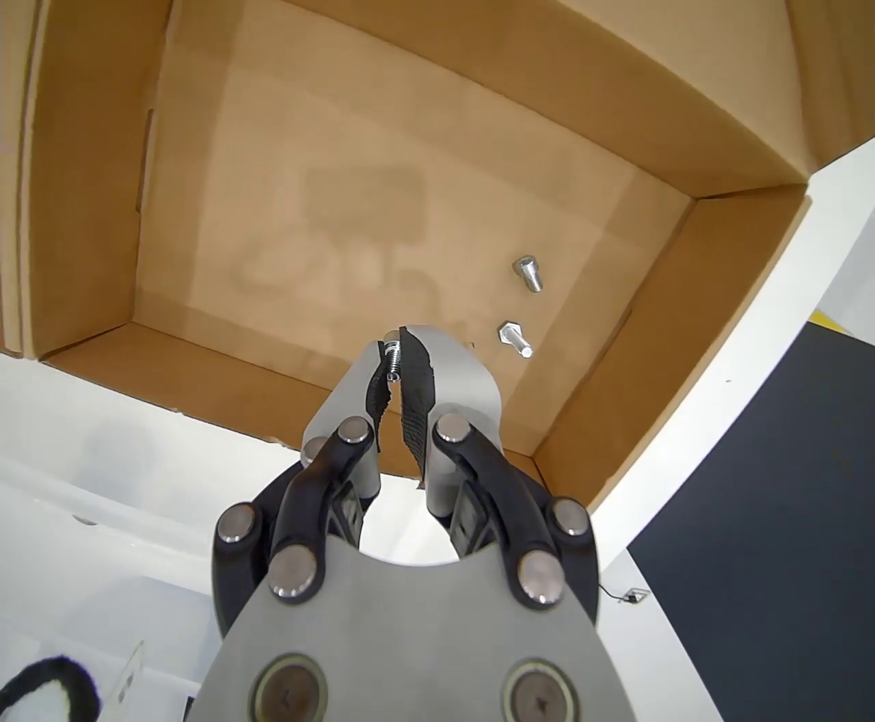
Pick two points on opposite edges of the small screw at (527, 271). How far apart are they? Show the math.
True size ≈ 2.3 cm
Edge pixels: (522, 257), (536, 292)
Size in pixels = √((536 − 522)² + (292 − 257)²) = 38 px
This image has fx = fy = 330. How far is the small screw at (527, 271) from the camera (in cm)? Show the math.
Distance from the camera = focal length × true size / size in pixels = 330 × 2.3 / 38 = 20.0 cm
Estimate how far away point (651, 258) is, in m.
0.19
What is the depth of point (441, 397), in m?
0.10
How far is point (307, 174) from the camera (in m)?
0.18
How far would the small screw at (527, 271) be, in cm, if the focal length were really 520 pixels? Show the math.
Distance from the camera = focal length × true size / size in pixels = 520 × 2.3 / 38 = 31.5 cm
